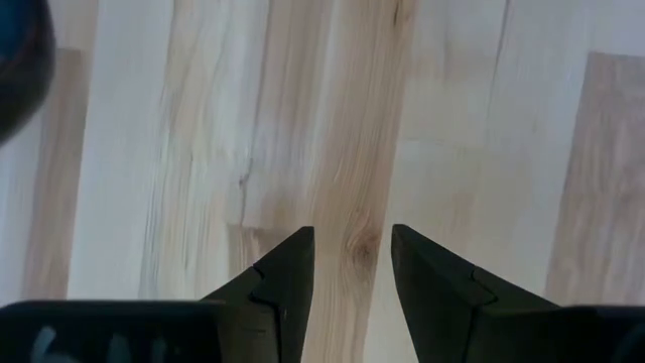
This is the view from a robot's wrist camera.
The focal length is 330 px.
Input: What's the camera's distance to the surface at 35,20?
a. 18 centimetres
b. 34 centimetres
Output: a
Input: what is distance between the surface at 115,114 and the surface at 35,20
a. 7 centimetres
b. 4 centimetres
c. 23 centimetres
d. 13 centimetres
Output: a
Input: Need depth of the surface at 257,244 from the camera.
a. 10 centimetres
b. 18 centimetres
Output: b
